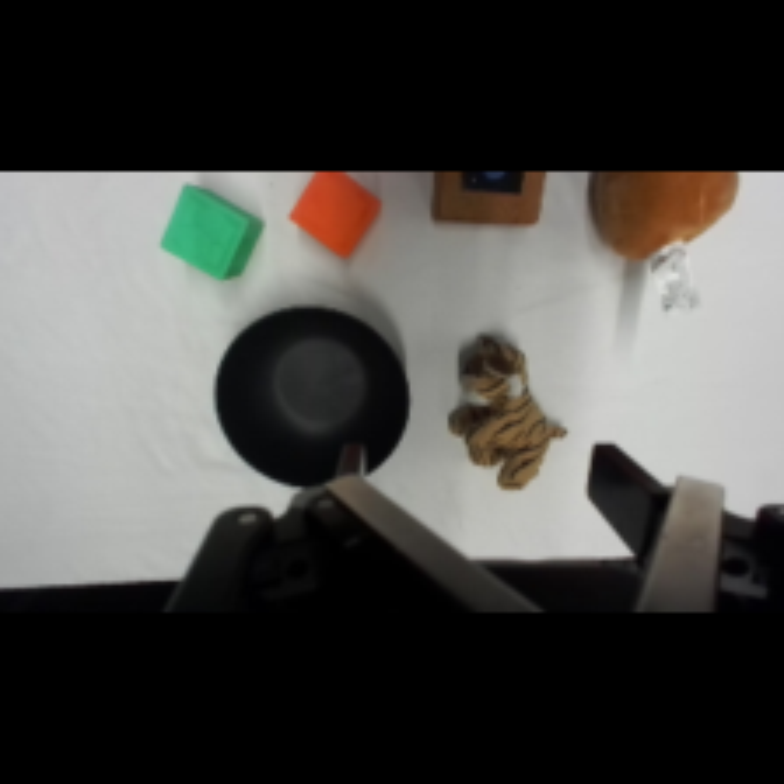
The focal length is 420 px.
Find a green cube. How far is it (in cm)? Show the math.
Position in the image: (208, 232)
Edges: (197, 263), (226, 204)
Apparent size = sqrt((226 - 197)**2 + (263 - 204)**2) = 66 px
Real size ~ 5.4 cm
Depth = focal length * real size / apparent size = 420 * 5.4 / 66 = 34.4 cm
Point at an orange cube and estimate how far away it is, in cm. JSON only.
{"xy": [337, 211], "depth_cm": 34.4}
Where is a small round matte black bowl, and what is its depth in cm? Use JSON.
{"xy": [299, 386], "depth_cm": 43.9}
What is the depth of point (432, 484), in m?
0.486
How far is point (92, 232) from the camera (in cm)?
38.8
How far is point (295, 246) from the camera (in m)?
0.398
